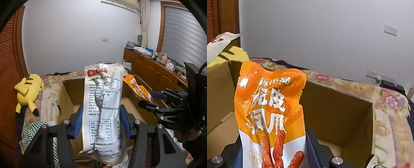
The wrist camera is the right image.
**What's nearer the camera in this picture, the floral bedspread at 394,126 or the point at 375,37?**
The floral bedspread at 394,126.

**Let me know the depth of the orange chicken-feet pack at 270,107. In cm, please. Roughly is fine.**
About 11 cm.

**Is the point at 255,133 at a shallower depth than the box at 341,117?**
Yes.

